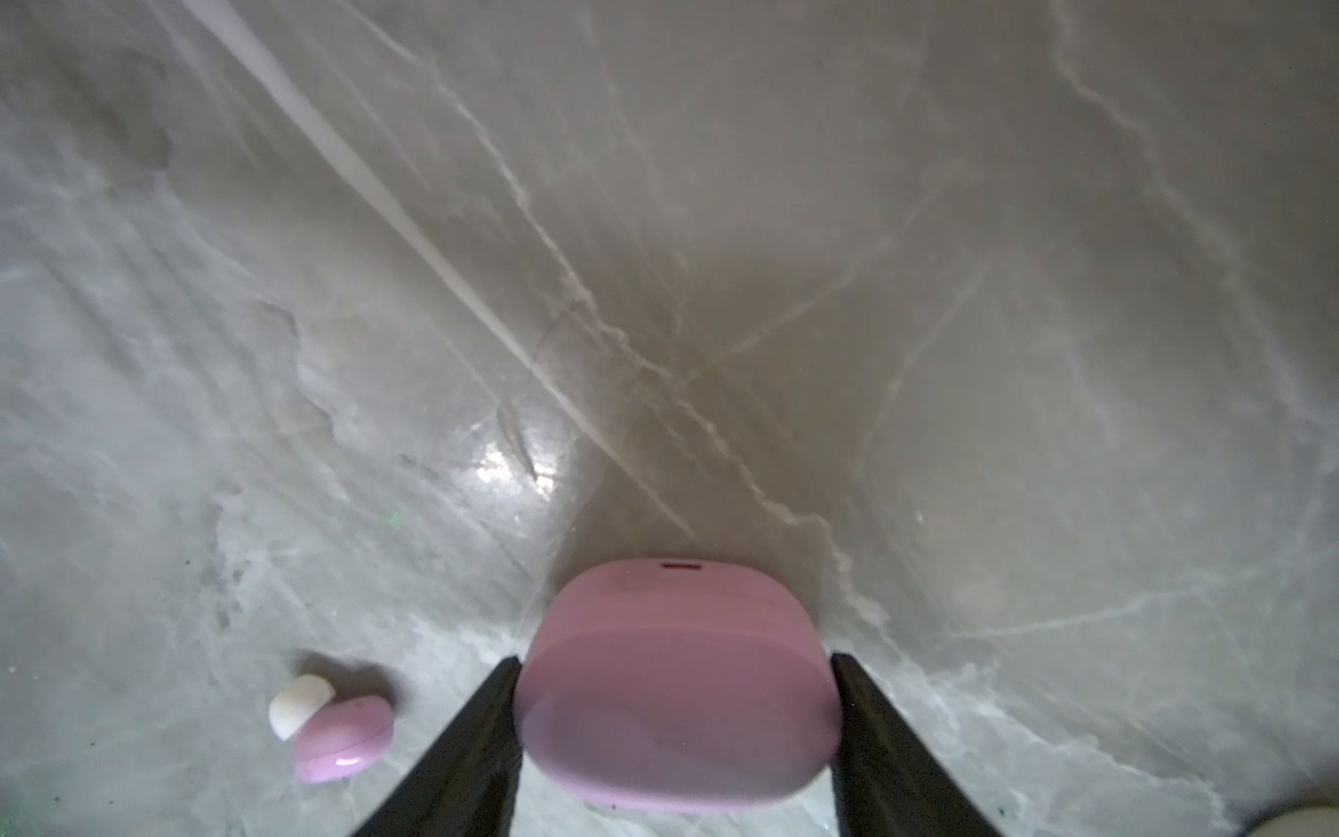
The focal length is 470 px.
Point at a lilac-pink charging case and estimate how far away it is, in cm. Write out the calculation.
Location: (676, 707)
Edge pixels: (519, 677), (838, 694)
Size in pixels = √((838 - 519)² + (694 - 677)²) = 319 px
True size ≈ 5.6 cm
Depth = focal length × true size / size in pixels = 470 × 5.6 / 319 = 8.3 cm
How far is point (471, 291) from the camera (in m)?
0.09
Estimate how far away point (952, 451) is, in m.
0.09
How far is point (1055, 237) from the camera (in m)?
0.08
